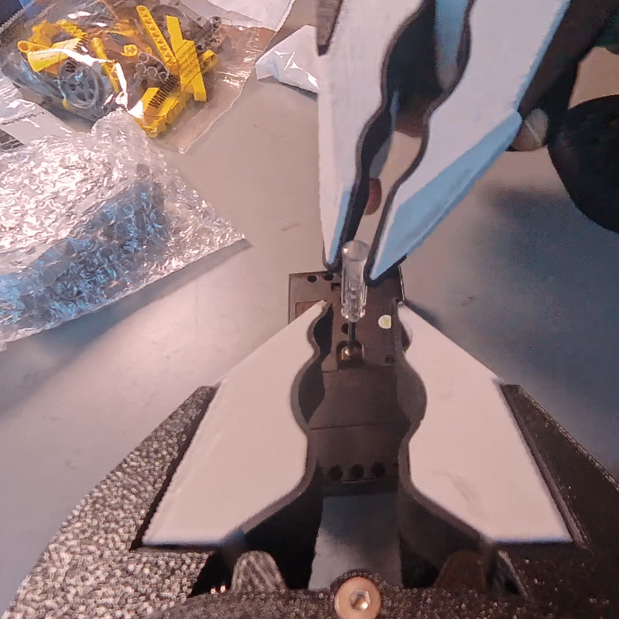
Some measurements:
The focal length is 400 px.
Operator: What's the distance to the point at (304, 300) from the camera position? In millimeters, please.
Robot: Roughly 206 millimeters from the viewpoint.
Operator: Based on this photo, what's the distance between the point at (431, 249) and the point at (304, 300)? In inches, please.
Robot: They're about 3.3 inches apart.
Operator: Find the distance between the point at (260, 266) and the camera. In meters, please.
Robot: The camera is 0.245 meters from the point at (260, 266).
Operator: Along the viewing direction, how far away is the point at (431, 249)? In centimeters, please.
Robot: It's 23.2 centimeters away.
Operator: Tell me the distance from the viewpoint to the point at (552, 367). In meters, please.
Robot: That's 0.177 meters.
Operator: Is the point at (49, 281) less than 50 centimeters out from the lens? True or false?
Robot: True.
